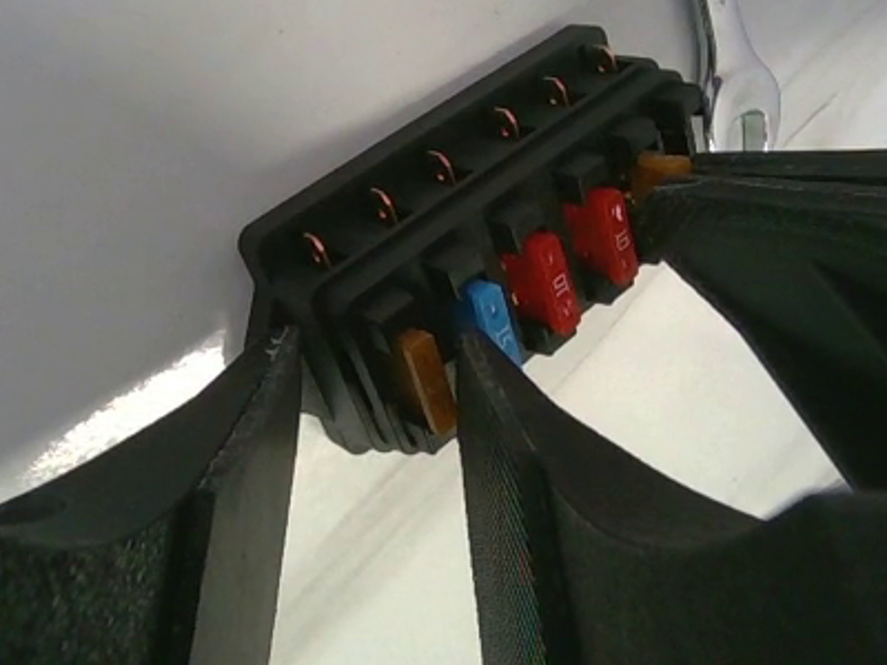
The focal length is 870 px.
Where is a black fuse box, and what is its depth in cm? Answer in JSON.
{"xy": [457, 202], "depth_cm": 15.9}
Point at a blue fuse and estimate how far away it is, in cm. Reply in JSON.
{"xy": [482, 298], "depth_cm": 14.8}
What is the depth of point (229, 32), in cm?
15.0
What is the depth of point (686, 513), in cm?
7.5
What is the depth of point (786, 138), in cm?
25.7
